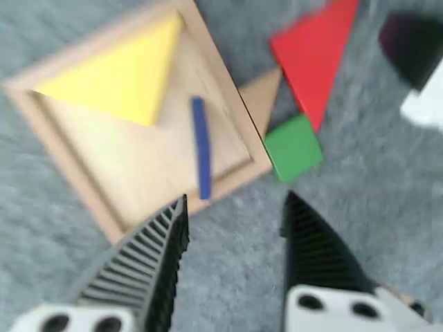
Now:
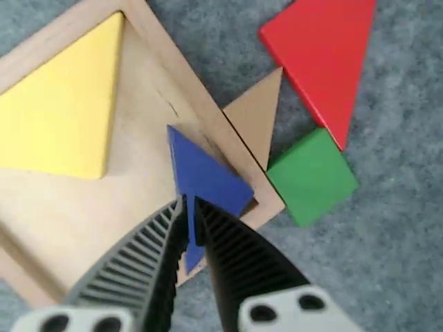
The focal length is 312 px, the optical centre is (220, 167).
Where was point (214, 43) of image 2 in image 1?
[238, 45]
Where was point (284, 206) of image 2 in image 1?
[271, 166]
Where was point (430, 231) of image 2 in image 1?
[370, 203]
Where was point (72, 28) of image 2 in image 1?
[145, 19]
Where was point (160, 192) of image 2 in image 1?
[186, 143]
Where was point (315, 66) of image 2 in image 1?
[304, 71]
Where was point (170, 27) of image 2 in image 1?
[211, 30]
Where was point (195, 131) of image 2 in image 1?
[217, 103]
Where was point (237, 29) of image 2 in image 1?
[255, 38]
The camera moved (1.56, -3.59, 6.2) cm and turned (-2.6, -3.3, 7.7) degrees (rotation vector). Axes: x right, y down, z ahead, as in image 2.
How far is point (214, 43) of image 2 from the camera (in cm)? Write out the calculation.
Match in image 1: (238, 45)
Lens distortion: small
Without the rotation = (238, 45) rotated by (2.6, 3.3, -7.7) degrees = (239, 25)
Disparity in x = 239 - 214 = 25 px
Pixels from centre = 239 - 220 = 19 px
Depth = (focal length · move right - pixels from centre · move ahead) / disparity = (312 · 1.56 - 19 · 6.2) / 25 = (486.72 - 117.8) / 25 = 368.92 / 25 = 14.8 cm
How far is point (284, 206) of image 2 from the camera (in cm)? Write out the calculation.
Match in image 1: (271, 166)
Lens distortion: small
Without the rotation = (271, 166) rotated by (2.6, 3.3, -7.7) degrees = (288, 144)
Disparity in y = 144 - 206 = -62 px
Pixels from centre = 144 - 167 = -23 px
Depth = (focal length · move down - pixels from centre · move ahead) / disparity = (312 · (-3.59) - (-23) · 6.2) / (-62) = (-1120.08 - (-142.6)) / (-62) = -977.48 / (-62) = 15.8 cm
